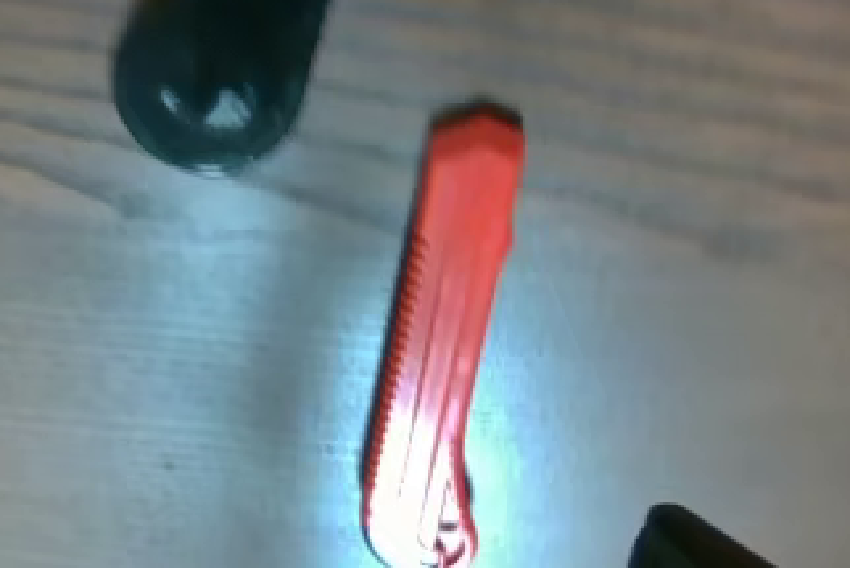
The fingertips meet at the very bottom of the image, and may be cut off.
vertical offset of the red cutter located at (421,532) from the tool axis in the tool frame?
120 mm down
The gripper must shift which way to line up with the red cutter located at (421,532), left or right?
right
